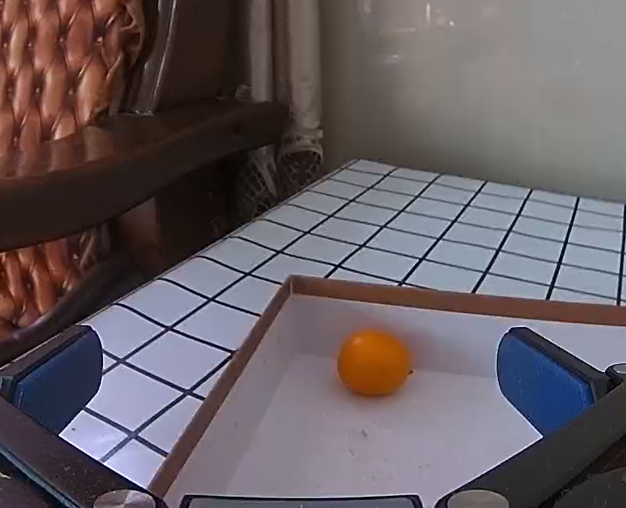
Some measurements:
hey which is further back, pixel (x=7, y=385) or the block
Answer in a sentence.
This photo doesn't show any block.
For this image, determine the depth of pixel (x=430, y=372). Answer in centimeters. Answer in a sentence.
Pixel (x=430, y=372) sits 29.6 centimeters from the camera.
box visible? Yes or no?
yes
Need the farther of the orange and pixel (x=250, y=307) from the camera. Answer in a sentence.
Comparing the orange with pixel (x=250, y=307), the object at greater depth is pixel (x=250, y=307).
Depth to pixel (x=21, y=55), please. Answer in centimeters. Answer in a sentence.
From where the picture was taken, pixel (x=21, y=55) is about 58.0 centimeters away.
